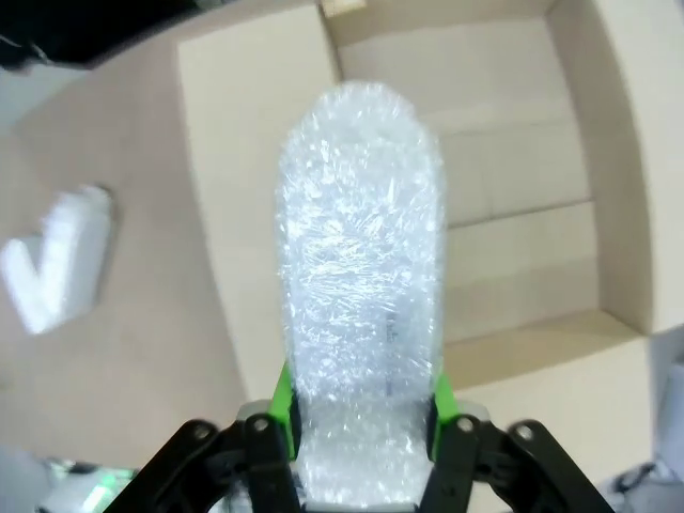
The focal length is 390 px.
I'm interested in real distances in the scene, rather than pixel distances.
What is the Euclidean distance between the spot at pixel 384,126 and the spot at pixel 114,247? Tell me briefly.
approx 17.4 inches
What's the range from the camera to the held wrapped clock near 361,268? Tell me briefly.
Close to 4.6 inches.
How far is the spot at pixel 470,290 located from the held wrapped clock near 361,268? Tell me briefly.
Approximately 12.1 inches.
Looking at this photo, what's the depth of the spot at pixel 384,126? Tell me briefly.
Roughly 4.3 inches from the viewpoint.
